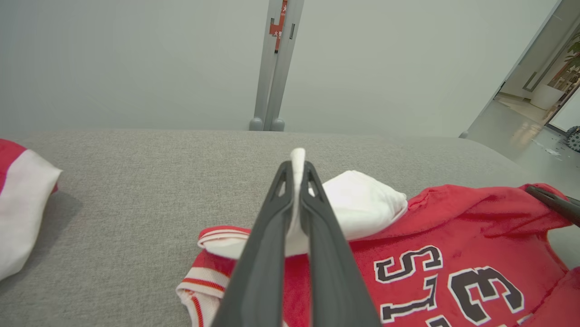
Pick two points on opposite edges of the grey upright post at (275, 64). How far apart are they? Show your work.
Actual span ≈ 7.6 cm
Edges: (261, 62), (289, 67)
Span in the image = √((289 − 261)² + (67 − 62)²) = 28 px
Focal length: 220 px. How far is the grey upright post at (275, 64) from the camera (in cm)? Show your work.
Depth = focal length × actual span ÷ span in the image = 220 × 7.6 ÷ 28 = 59.7 cm
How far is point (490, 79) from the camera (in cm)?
85.8
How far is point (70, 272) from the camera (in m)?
0.142
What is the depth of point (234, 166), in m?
0.265
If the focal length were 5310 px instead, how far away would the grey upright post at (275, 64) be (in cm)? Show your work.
Depth = focal length × actual span ÷ span in the image = 5310 × 7.6 ÷ 28 = 1441.3 cm
